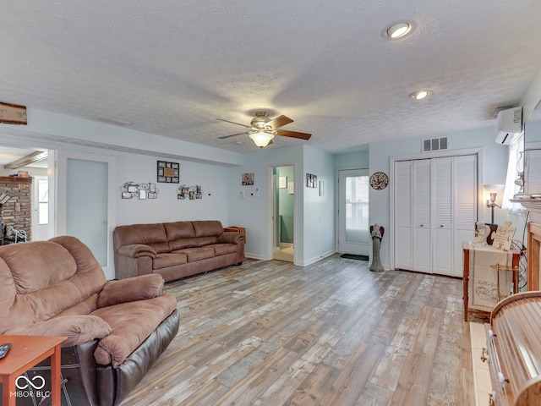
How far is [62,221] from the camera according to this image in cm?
381

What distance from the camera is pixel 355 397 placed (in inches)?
68.2

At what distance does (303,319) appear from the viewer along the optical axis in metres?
2.90

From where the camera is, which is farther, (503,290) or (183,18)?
(503,290)

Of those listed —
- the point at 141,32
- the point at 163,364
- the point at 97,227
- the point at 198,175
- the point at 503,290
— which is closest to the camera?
the point at 141,32

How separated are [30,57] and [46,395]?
2433 millimetres

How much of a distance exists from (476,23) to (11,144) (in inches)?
199

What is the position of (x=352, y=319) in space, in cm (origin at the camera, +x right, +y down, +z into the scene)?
(93, 131, 289)

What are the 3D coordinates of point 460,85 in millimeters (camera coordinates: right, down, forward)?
(1909, -1178, 2584)

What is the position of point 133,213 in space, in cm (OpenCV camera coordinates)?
(-252, 19, 471)

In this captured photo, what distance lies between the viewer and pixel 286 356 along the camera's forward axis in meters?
2.20

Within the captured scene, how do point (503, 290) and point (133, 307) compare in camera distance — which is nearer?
point (133, 307)

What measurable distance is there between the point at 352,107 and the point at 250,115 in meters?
1.30

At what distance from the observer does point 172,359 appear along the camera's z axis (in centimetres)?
216

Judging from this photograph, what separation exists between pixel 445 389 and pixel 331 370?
2.54ft

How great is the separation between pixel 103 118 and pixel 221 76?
226cm

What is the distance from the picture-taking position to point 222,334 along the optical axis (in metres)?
2.57

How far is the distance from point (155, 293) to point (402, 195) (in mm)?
4485

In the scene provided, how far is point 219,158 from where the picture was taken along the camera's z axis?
5.68 m

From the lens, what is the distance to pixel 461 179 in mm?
4332

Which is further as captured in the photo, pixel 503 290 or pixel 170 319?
pixel 503 290

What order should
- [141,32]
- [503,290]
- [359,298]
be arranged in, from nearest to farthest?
[141,32]
[503,290]
[359,298]

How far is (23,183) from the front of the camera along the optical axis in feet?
22.0
